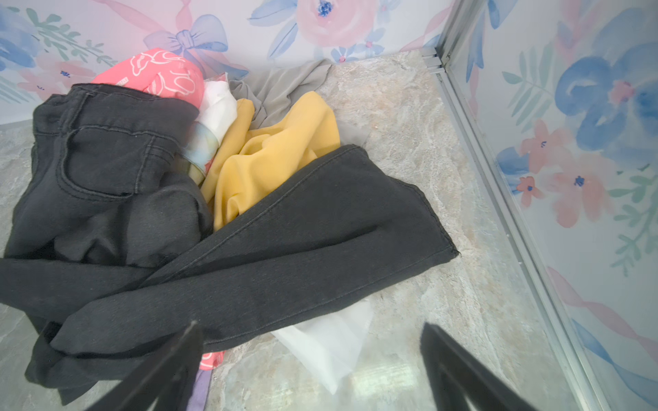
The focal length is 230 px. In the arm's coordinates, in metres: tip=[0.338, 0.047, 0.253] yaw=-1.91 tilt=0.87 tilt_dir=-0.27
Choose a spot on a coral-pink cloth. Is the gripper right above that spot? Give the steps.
Coral-pink cloth: pixel (156, 72)
Where the gripper would land: (320, 320)
Offset right in the picture ~ -0.190 m
Offset up in the picture ~ 0.257 m
Picture right, in the arm's axes = (cos(yaw), sin(yaw)) = (cos(-1.91), sin(-1.91)) = (-0.333, -0.943)
Picture up, in the arm's axes = (-sin(yaw), cos(yaw)) = (0.943, -0.333)
Move = offset right * picture right + offset up * picture up = -0.190 * (-0.333, -0.943) + 0.257 * (0.943, -0.333) = (0.306, 0.094) m
Goal = tip + move = (0.338, 0.047) + (0.306, 0.094) = (0.644, 0.141) m
Length of the move = sqrt(0.306**2 + 0.094**2) = 0.320 m
Lined up (within 0.02 m)? 0.320 >= 0.02, so no
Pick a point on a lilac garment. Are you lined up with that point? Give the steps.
Lilac garment: pixel (204, 388)
Where the gripper would land: (320, 320)
Offset right in the picture ~ -0.151 m
Offset up in the picture ~ -0.079 m
Picture right, in the arm's axes = (cos(yaw), sin(yaw)) = (cos(-1.91), sin(-1.91)) = (-0.333, -0.943)
Picture up, in the arm's axes = (-sin(yaw), cos(yaw)) = (0.943, -0.333)
Move = offset right * picture right + offset up * picture up = -0.151 * (-0.333, -0.943) + (-0.079) * (0.943, -0.333) = (-0.024, 0.169) m
Goal = tip + move = (0.338, 0.047) + (-0.024, 0.169) = (0.314, 0.216) m
Length of the move = sqrt((-0.024)**2 + 0.169**2) = 0.171 m
Lined up (within 0.02 m)? 0.171 >= 0.02, so no
